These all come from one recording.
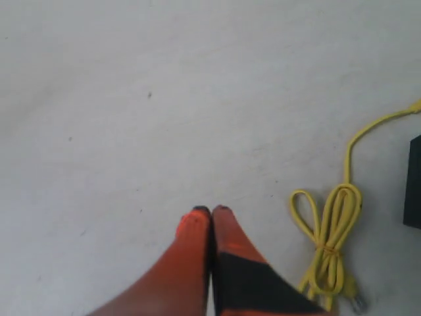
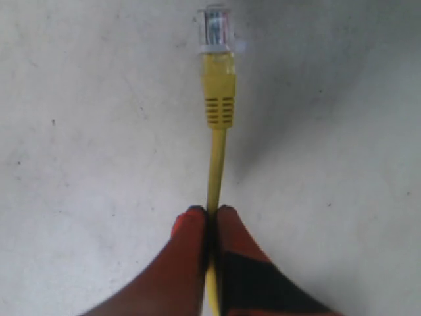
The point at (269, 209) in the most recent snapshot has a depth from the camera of 15.4 cm.
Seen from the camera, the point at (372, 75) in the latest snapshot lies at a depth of 14.5 cm.
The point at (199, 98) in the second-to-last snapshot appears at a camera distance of 32.3 cm.
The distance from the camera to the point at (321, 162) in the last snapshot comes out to 15.1 cm.
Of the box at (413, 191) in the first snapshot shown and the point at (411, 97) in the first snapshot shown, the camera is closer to the box at (413, 191) in the first snapshot shown.
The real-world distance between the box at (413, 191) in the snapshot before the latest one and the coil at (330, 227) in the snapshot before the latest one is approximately 8.1 cm.
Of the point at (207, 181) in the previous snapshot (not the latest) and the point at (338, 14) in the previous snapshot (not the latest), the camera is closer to the point at (207, 181) in the previous snapshot (not the latest).
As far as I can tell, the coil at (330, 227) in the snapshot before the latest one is 27.1 cm from the camera.
